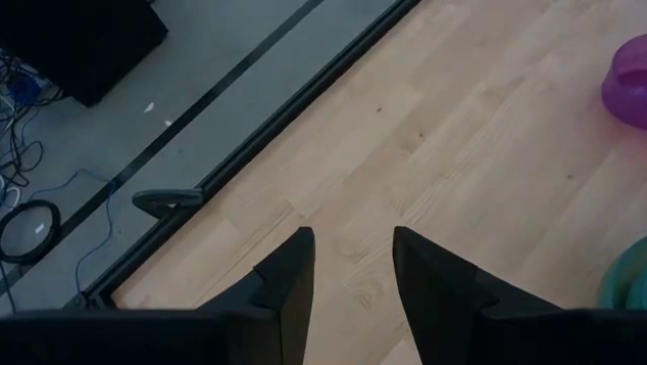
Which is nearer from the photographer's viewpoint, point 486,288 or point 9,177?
point 486,288

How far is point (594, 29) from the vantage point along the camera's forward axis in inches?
17.76

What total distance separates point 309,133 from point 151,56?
173.5 cm

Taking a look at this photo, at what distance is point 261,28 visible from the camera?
1.719 meters

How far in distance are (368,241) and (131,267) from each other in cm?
31.5

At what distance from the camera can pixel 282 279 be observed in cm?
7.0

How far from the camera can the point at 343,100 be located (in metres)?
0.489

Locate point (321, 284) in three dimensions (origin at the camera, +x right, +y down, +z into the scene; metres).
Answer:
(-0.002, 0.119, 0.382)

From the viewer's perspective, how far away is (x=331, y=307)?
369 mm

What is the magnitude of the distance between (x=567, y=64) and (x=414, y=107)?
0.209 meters

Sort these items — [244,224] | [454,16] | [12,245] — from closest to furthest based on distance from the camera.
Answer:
[244,224], [454,16], [12,245]

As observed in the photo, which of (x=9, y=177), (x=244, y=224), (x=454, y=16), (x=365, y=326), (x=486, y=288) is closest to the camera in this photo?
(x=486, y=288)

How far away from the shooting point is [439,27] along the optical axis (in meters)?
0.511

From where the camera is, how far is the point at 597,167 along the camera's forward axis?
1.221ft

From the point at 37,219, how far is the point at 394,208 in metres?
1.748

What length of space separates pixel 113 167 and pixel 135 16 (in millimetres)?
793

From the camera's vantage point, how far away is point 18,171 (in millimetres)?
1646

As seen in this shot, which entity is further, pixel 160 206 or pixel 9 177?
pixel 9 177

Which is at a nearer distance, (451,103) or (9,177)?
(451,103)

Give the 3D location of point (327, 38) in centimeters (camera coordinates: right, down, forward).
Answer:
(1.8, -69.1, 159.1)

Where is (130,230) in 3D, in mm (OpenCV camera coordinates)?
(-798, 199, 1361)

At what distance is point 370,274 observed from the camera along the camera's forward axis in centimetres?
37.5

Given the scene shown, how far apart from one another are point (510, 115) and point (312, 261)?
0.426 m
